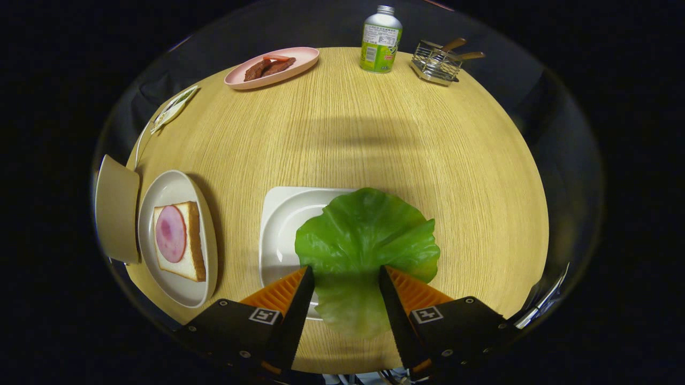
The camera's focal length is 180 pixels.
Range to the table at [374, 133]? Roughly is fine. Approximately 8 in.
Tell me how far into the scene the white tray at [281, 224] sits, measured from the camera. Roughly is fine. I'd say 6 in.
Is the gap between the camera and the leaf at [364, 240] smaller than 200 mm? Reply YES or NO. YES
